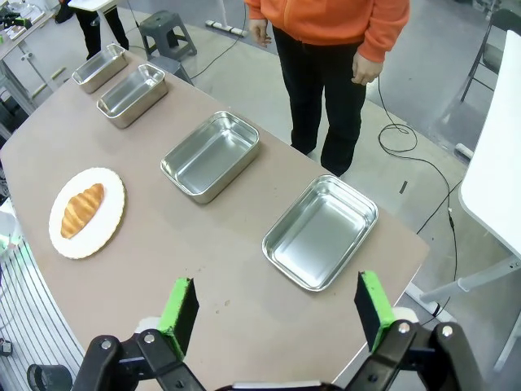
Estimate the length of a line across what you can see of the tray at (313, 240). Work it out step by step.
Actual span ≈ 18.4 cm
Edges: (285, 273), (355, 191)
Span in the image = √((355 - 285)² + (273 - 191)²) = 108 px
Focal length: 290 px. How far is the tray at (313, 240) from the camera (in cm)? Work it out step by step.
Depth = focal length × actual span / span in the image = 290 × 18.4 / 108 = 49.4 cm
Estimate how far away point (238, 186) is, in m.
0.58
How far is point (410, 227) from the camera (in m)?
1.38
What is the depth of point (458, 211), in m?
1.37
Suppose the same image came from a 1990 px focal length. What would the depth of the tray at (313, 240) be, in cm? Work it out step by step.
Depth = focal length × actual span / span in the image = 1990 × 18.4 / 108 = 339.0 cm
